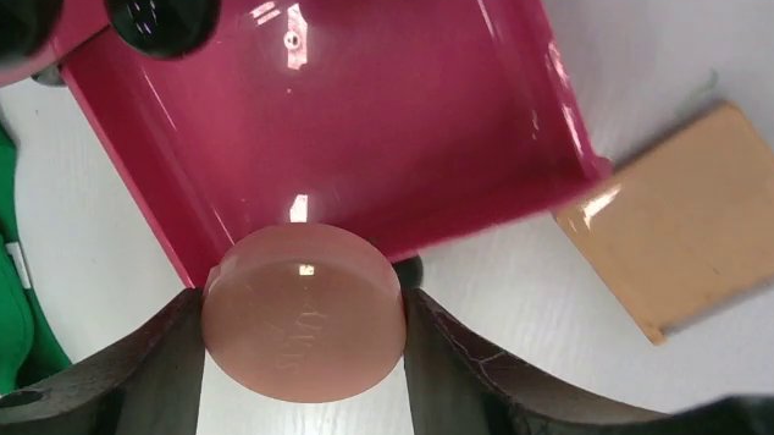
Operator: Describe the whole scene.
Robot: Two dark gripper fingers hold a smooth, rounded, pinkish object at the bottom of the view, in front of a shiny dark-pink or red tray-like item with raised edges. A flat brown item lies to the right and some green material is at the left edge, all on a whitish surface. Shiny dark rounded parts are visible near the top left.
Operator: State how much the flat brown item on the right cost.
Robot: Can't tell its price from the photo.
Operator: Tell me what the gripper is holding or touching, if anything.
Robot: The gripper is holding a smooth, rounded, pinkish object between its two fingers.
